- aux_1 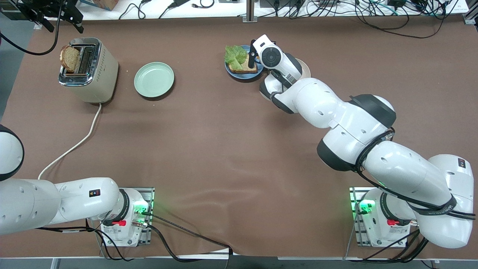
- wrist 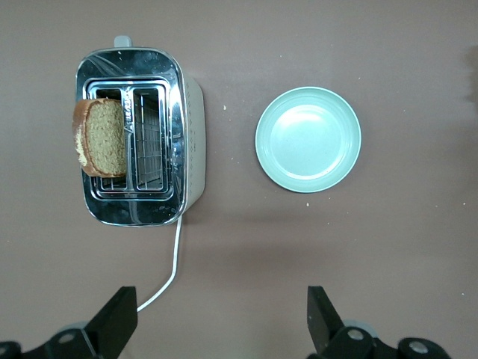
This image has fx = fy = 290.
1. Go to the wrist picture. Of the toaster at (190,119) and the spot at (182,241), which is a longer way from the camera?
The spot at (182,241)
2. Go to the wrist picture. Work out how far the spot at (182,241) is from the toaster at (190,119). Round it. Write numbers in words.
Twenty-nine centimetres
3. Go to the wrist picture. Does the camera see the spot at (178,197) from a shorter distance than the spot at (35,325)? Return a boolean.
True
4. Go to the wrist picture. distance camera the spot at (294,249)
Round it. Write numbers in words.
Sixty centimetres
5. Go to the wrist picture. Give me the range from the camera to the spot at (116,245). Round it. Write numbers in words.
Sixty-one centimetres
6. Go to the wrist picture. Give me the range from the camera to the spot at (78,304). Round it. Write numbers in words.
Sixty-three centimetres
